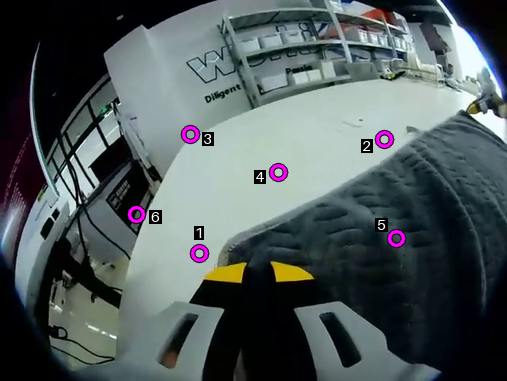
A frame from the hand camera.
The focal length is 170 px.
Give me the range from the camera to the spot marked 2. 0.20m.
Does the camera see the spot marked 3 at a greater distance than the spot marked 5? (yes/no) Yes.
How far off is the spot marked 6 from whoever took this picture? 1.57m.
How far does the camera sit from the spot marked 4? 0.23m.
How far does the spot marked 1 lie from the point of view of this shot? 0.16m.
